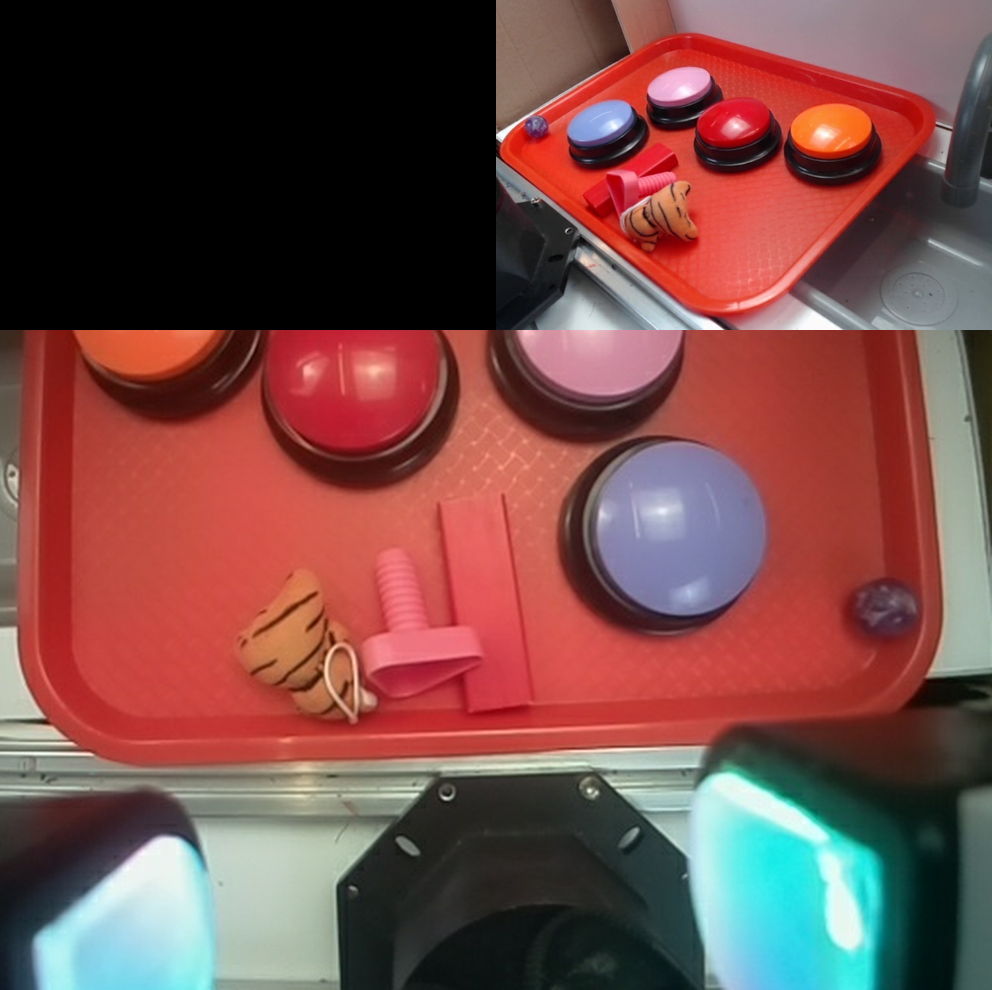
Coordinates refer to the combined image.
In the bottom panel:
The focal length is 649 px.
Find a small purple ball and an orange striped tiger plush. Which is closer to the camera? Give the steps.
Small purple ball: at (879, 608), depth ≈ 27.6 cm
Orange striped tiger plush: at (295, 642), depth ≈ 24.2 cm
Compare the depths: 24.2 < 27.6
Answer: orange striped tiger plush
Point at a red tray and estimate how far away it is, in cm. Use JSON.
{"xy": [840, 356], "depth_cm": 29.3}
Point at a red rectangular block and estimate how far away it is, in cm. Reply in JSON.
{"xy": [489, 604], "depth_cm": 27.1}
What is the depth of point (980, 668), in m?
0.290
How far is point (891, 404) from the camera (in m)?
0.284
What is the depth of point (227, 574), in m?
0.277
